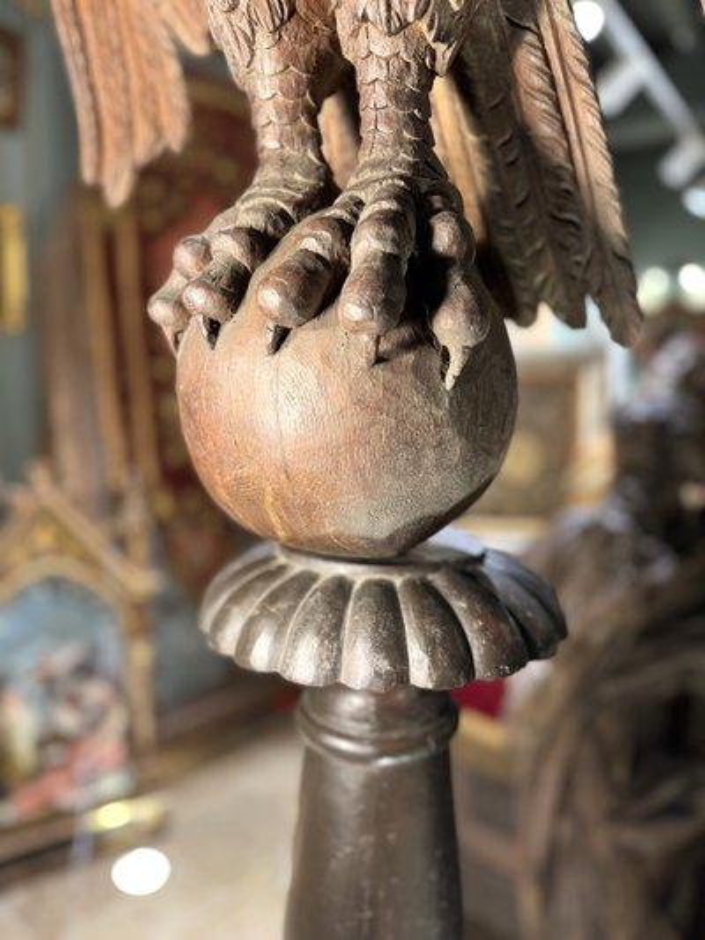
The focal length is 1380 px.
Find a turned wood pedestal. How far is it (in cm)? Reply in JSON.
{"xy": [378, 715], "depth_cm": 82.5}
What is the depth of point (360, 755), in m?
0.827
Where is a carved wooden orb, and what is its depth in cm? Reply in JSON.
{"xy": [341, 429], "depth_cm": 70.7}
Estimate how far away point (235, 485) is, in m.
0.749
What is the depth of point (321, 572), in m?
0.789
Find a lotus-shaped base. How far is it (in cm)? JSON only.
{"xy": [381, 616], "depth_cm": 75.2}
